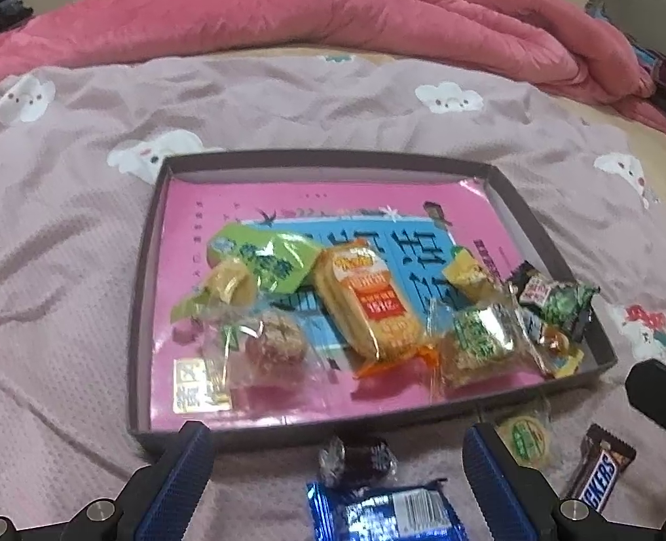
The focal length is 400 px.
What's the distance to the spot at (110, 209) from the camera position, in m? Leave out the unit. 0.277
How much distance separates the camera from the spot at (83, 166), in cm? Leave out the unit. 31.6
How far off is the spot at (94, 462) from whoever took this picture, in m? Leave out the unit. 0.160
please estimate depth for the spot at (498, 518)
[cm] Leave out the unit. 7.6
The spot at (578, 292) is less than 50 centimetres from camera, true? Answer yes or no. yes
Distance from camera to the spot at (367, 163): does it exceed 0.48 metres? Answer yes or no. no
